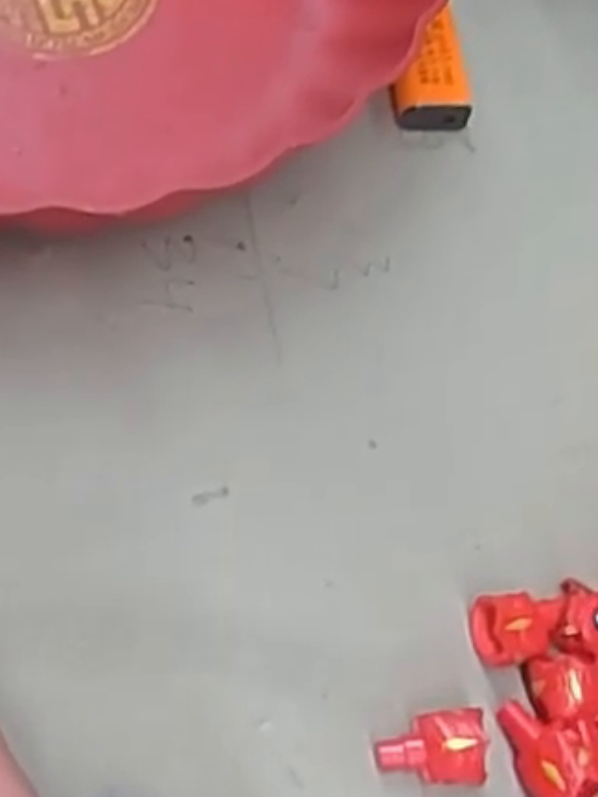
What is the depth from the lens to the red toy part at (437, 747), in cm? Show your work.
Edges: (373, 747), (488, 747)
Actual span across the view ≈ 2.7 cm
Span in pixels = 488 − 373 = 115 px
Focal length ≈ 1130 px
Depth = focal length × actual span ÷ span in pixels = 1130 × 2.7 ÷ 115 = 26.5 cm
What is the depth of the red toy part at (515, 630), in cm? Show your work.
Edges: (467, 619), (561, 619)
Actual span across the view ≈ 2.3 cm
Span in pixels = 561 − 467 = 94 px
Depth = focal length × actual span ÷ span in pixels = 1130 × 2.3 ÷ 94 = 27.6 cm
